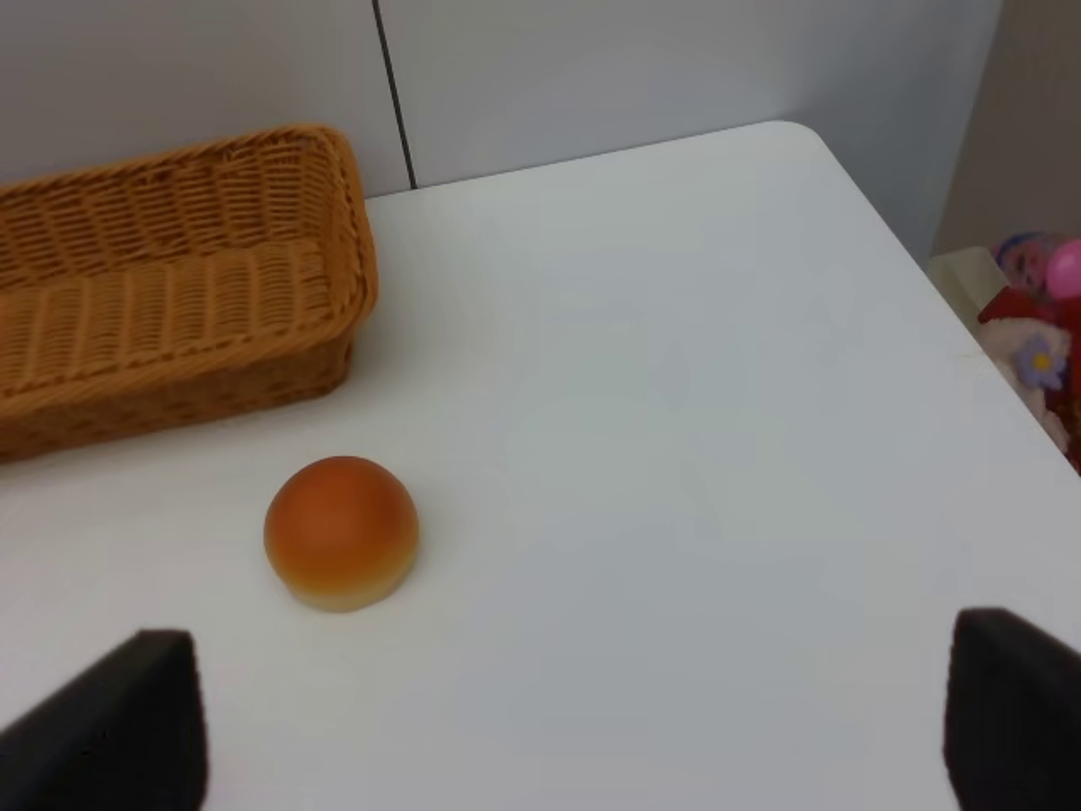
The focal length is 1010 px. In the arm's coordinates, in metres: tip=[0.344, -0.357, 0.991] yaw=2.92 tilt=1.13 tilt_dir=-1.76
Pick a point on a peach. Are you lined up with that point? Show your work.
Peach: at (342, 531)
Spot straight below the gripper: below the image
Gap right in the image ≈ -0.102 m
Gap up in the image ≈ 0.199 m
Image right, in the arm's axes = (cos(yaw), sin(yaw)) = (cos(2.92), sin(2.92)) = (-0.976, 0.220)
Image up, in the arm's axes = (-sin(yaw), cos(yaw)) = (-0.220, -0.976)
Move = gap right * image right + gap up * image up = -0.102 * (-0.976, 0.220) + 0.199 * (-0.220, -0.976) = (0.056, -0.217) m
Goal = tip + move = (0.344, -0.357) + (0.056, -0.217) = (0.400, -0.574) m
Distance to move = sqrt(0.056^2 + (-0.217)^2) = 0.224 m
Lined up (within 0.02 m)? 0.224 >= 0.02, so no
